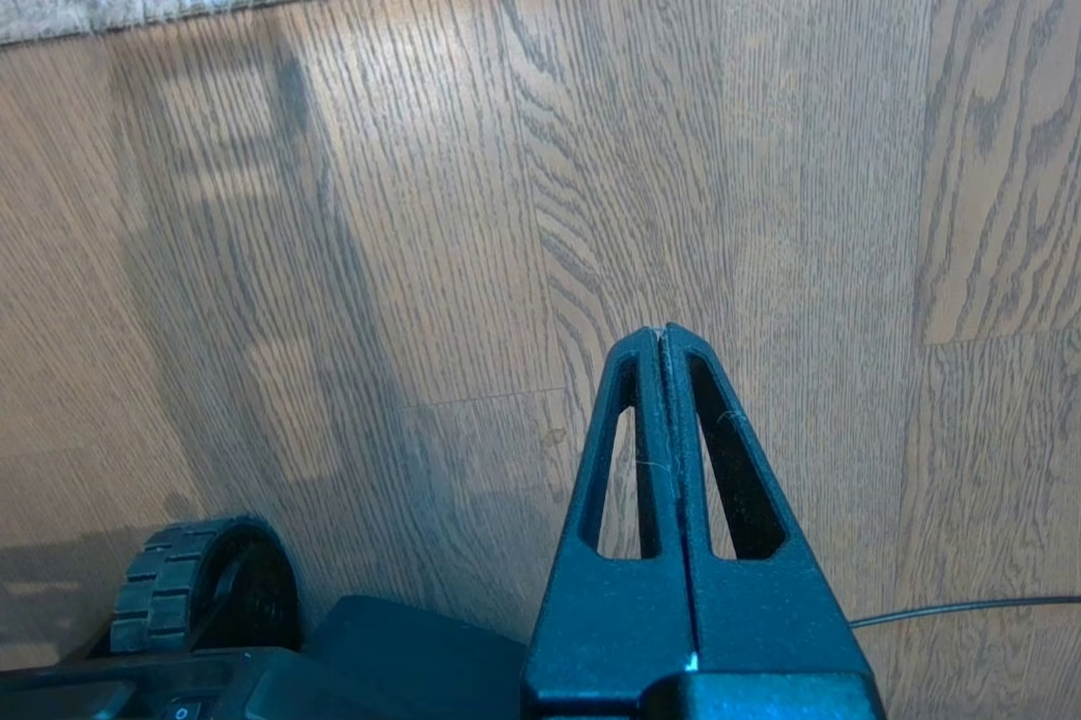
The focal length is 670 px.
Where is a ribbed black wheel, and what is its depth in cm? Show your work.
Position in the image: (209, 597)
Endpoints: (121, 587), (293, 580)
Apparent span = √((293 − 121)² + (587 − 580)²) = 172 px
Actual span ≈ 12.1 cm
Depth = focal length × actual span ÷ apparent span = 670 × 12.1 ÷ 172 = 47.1 cm
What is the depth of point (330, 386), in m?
0.500
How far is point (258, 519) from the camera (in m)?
0.547
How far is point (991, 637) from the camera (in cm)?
58.5
